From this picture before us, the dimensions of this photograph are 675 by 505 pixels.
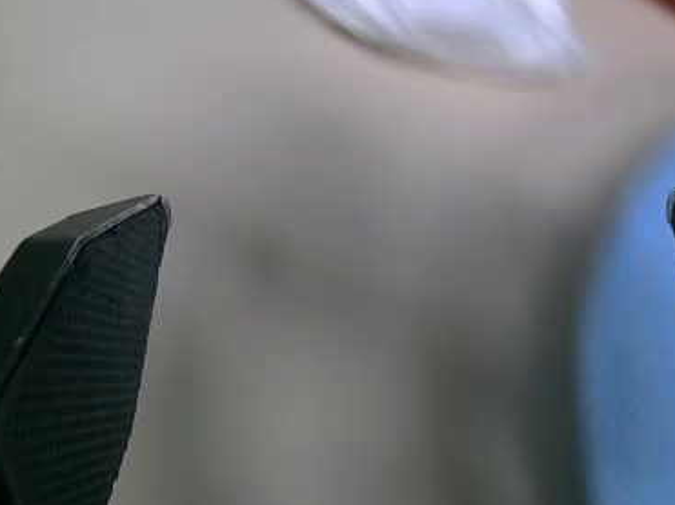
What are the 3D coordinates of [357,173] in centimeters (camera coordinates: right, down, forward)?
(0.5, -1.9, 17.2)

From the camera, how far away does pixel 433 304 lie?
15.6cm

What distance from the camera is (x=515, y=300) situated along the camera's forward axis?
0.158 m

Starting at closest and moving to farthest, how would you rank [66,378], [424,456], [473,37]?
[66,378]
[424,456]
[473,37]

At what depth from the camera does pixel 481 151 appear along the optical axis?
0.593ft

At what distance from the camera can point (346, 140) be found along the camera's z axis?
0.579 ft

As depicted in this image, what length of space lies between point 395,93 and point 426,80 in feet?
0.034

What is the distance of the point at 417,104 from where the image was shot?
186 mm

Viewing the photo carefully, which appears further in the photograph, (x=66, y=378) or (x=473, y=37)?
(x=473, y=37)

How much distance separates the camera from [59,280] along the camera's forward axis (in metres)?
0.070

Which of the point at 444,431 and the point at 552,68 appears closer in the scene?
the point at 444,431

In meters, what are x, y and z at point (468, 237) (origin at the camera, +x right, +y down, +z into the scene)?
(0.030, -0.004, 0.166)

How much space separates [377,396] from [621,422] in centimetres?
4.6

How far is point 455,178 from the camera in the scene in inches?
6.90

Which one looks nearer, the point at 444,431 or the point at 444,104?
the point at 444,431

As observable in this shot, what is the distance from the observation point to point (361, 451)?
13.9 cm

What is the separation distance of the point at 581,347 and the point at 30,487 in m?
0.116

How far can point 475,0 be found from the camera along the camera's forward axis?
0.176 metres

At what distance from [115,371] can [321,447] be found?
0.063 meters

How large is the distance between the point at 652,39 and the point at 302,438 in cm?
16.1

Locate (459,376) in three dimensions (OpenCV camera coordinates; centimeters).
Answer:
(2.5, 2.5, 14.8)

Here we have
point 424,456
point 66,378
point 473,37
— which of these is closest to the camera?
point 66,378
